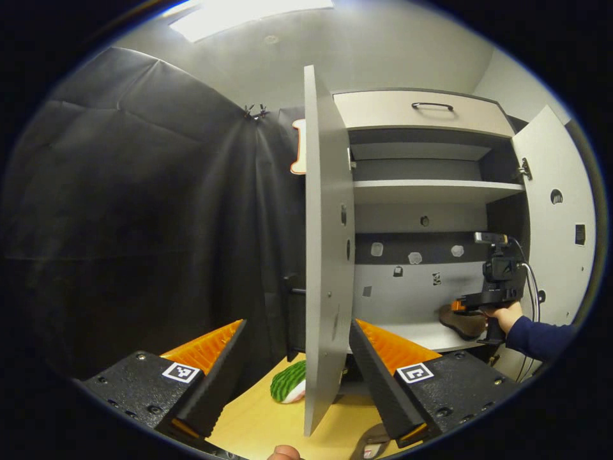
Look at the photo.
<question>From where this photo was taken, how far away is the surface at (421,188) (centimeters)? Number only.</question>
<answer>40.8</answer>
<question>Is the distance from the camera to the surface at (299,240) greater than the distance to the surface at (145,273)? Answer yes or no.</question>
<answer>yes</answer>
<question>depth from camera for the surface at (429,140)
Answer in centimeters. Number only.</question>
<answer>43.4</answer>
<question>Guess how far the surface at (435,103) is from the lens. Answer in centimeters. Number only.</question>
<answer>34.7</answer>
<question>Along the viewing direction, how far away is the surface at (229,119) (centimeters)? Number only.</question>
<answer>70.3</answer>
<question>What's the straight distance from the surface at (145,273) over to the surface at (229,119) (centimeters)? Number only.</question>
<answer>73.7</answer>
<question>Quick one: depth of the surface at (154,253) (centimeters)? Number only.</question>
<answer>42.5</answer>
